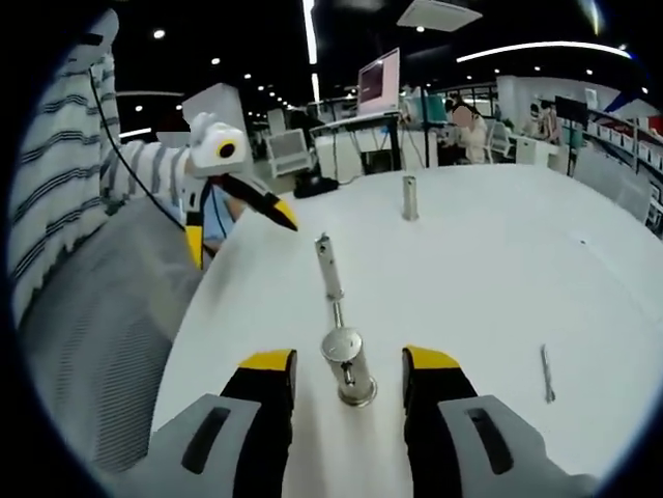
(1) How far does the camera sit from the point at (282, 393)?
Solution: ~7.1 cm.
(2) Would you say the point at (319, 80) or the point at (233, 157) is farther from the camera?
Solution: The point at (319, 80).
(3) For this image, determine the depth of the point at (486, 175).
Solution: ~48.2 cm.
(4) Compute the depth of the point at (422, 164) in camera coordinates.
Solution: ~183.7 cm.
